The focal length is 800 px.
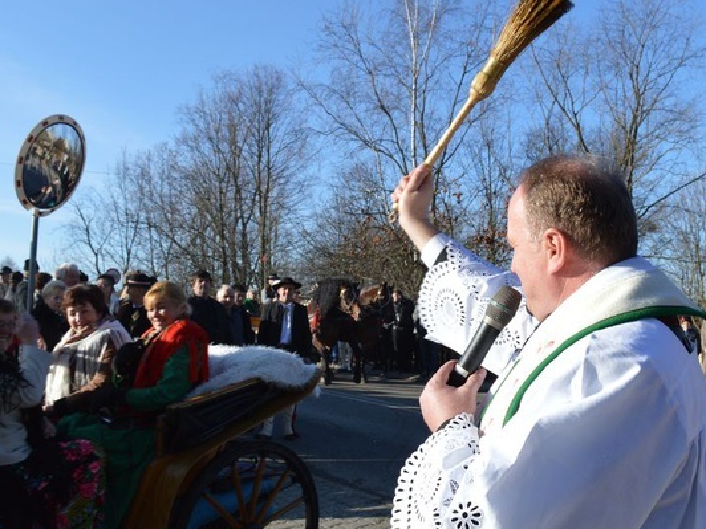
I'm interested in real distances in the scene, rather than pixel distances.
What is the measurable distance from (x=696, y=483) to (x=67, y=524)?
3.20 meters

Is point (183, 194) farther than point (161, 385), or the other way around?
point (183, 194)

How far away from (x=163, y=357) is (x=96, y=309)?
923 mm

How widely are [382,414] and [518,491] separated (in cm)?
1017

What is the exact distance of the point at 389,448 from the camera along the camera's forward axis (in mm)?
8757

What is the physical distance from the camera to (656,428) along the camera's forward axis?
1.27m

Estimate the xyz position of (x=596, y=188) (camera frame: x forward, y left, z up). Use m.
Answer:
(1.51, -0.47, 0.15)

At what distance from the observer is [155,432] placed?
13.8 feet

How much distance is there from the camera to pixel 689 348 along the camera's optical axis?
155 cm

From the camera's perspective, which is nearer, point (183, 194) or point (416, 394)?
point (416, 394)

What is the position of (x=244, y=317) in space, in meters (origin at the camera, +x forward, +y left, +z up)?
(12.01, 1.60, -0.79)

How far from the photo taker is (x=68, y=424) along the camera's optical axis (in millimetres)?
4364

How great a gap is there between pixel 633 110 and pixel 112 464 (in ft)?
64.9

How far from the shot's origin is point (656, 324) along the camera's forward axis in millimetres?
1395

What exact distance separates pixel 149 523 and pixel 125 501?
0.20m

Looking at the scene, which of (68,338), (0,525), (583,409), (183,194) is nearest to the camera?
(583,409)

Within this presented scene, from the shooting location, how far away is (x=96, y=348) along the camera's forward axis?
4946 mm

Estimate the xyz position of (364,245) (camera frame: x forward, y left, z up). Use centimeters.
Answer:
(2245, -32, 52)

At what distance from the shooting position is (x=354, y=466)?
308 inches

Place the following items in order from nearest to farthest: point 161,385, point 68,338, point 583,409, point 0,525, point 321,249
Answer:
point 583,409 → point 0,525 → point 161,385 → point 68,338 → point 321,249

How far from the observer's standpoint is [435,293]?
8.44ft

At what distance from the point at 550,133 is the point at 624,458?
21256mm

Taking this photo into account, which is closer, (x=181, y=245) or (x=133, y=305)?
(x=133, y=305)
